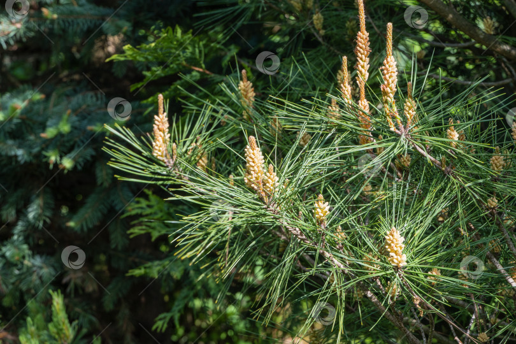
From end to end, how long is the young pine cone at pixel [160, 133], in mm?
68
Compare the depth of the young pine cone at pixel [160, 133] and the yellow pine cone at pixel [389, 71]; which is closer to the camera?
yellow pine cone
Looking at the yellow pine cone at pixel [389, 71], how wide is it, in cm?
1.4
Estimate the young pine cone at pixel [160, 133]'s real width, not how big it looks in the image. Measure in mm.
16
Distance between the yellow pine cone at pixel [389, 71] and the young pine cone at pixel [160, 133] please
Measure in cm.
24.3
